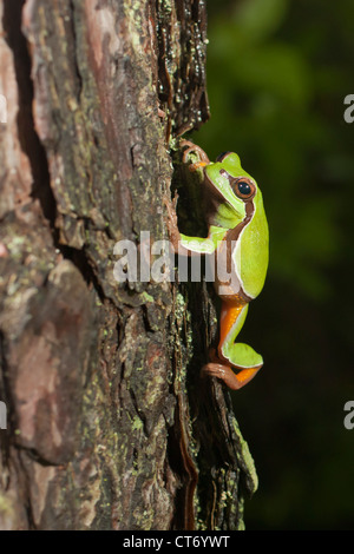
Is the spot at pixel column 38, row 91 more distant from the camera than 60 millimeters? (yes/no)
yes

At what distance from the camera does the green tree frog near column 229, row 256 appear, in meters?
0.196 meters

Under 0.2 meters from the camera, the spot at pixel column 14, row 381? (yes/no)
yes

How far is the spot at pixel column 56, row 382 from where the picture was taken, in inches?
6.1 inches

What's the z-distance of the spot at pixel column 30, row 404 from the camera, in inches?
6.0 inches

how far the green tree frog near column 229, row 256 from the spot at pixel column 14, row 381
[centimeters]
6.8 centimeters

